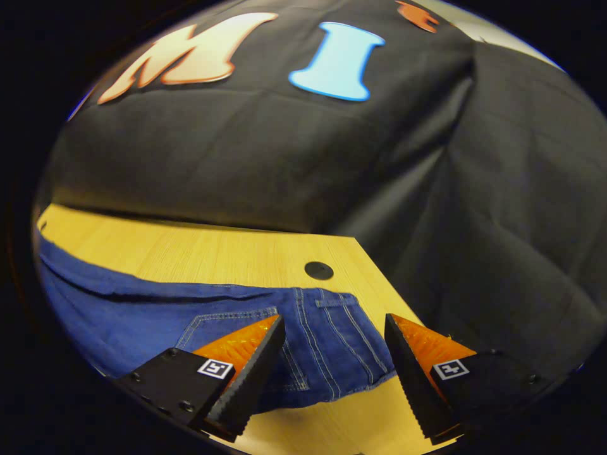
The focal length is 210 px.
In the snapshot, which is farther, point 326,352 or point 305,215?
point 305,215

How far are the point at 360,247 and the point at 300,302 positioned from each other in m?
0.317

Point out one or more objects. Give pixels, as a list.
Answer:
- jeans [142, 316]

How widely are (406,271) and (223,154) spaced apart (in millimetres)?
729

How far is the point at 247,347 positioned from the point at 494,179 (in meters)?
0.715

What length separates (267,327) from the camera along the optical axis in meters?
0.123

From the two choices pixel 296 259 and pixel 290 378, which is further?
pixel 296 259

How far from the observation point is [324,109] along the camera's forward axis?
31.5cm

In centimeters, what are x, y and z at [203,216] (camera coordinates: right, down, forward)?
(-20.5, -2.6, 37.7)

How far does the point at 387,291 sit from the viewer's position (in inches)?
13.68

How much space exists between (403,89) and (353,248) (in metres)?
0.471

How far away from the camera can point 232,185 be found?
1.171 feet

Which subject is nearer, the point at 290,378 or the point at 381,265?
the point at 290,378

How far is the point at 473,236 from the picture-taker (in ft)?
1.520

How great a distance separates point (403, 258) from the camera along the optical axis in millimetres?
678

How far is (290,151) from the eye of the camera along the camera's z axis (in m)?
0.350

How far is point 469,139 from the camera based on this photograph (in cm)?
43.3

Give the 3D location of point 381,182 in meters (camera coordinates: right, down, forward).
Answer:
(0.203, -0.136, 0.493)
